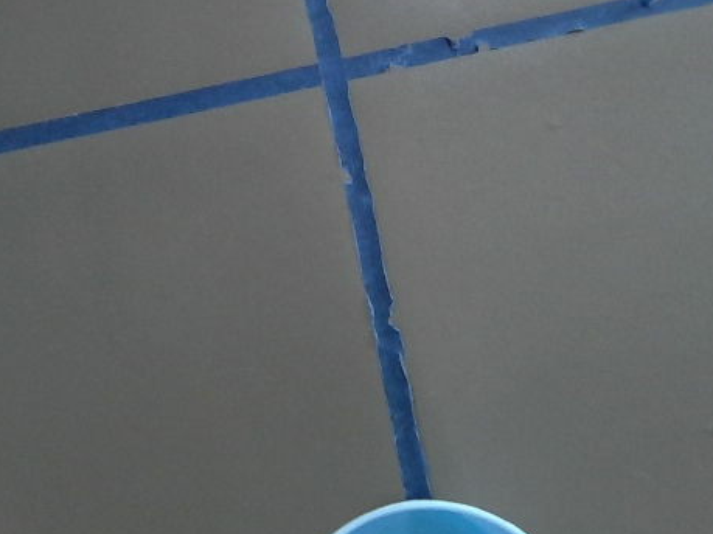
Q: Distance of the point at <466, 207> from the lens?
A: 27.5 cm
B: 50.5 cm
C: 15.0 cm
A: A: 27.5 cm
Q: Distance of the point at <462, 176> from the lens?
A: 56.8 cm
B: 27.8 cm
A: B: 27.8 cm
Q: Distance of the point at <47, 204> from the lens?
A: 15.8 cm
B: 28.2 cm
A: B: 28.2 cm
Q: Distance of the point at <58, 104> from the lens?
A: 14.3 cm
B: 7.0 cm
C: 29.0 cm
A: C: 29.0 cm
